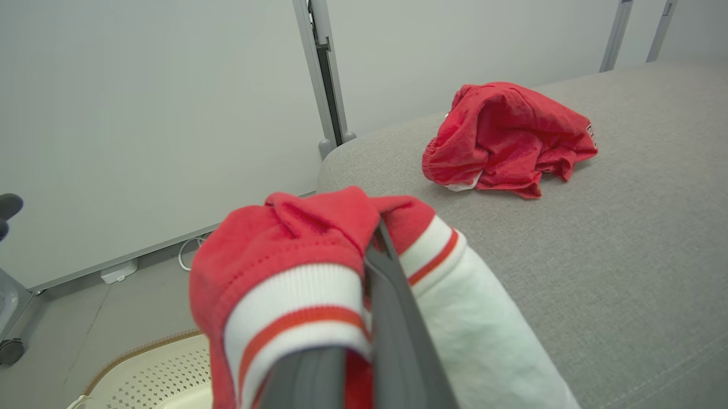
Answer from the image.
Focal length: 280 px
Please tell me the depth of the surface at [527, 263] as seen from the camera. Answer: Approximately 246 millimetres
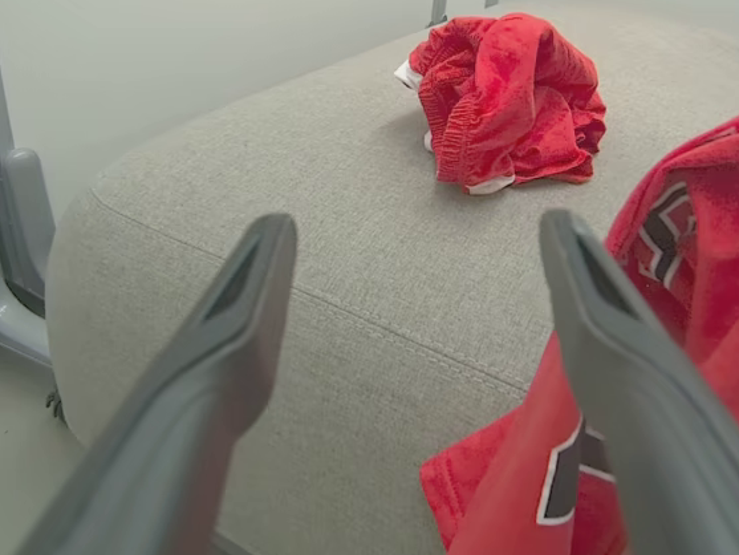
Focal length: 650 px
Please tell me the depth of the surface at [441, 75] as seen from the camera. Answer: Approximately 434 millimetres
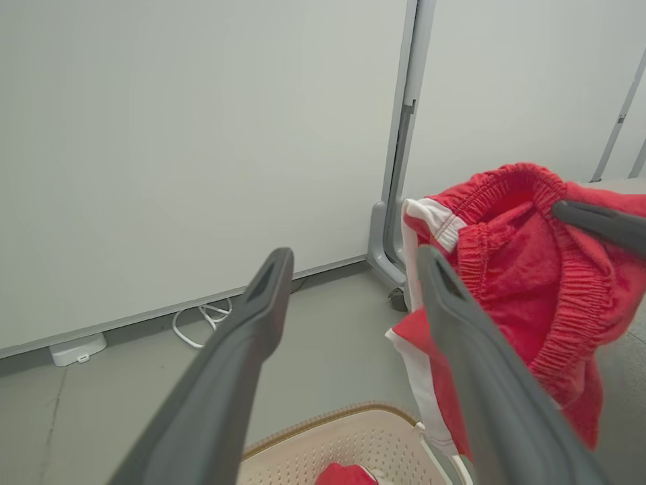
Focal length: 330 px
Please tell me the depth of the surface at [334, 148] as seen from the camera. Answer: Approximately 743 millimetres
